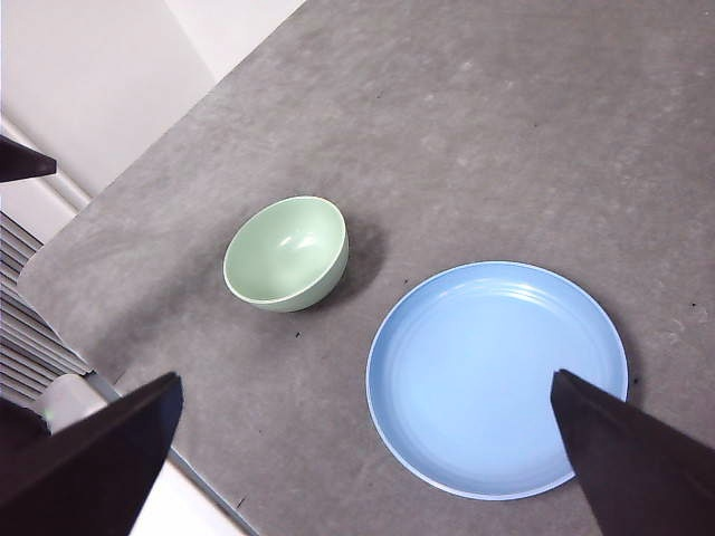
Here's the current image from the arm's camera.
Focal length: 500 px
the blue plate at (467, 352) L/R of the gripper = Right
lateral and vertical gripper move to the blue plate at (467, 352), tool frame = Right: 8.6 cm, then down: 15.2 cm
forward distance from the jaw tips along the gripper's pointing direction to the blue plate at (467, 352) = 27.0 cm
